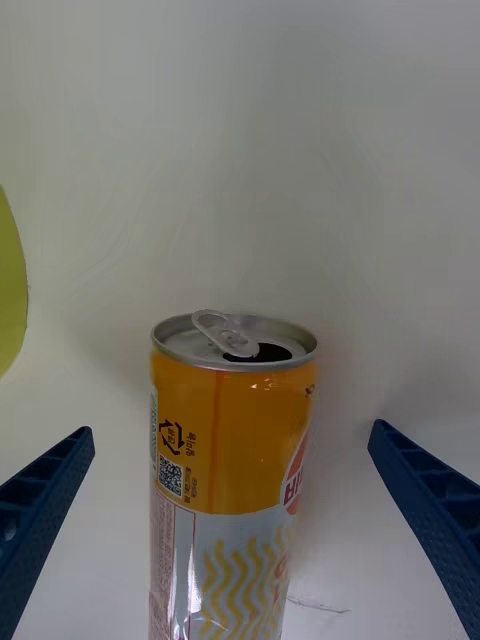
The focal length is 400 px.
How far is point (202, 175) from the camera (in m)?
0.144
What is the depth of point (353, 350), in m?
0.136
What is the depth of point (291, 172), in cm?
13.1
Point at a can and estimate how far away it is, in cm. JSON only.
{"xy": [233, 470], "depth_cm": 10.6}
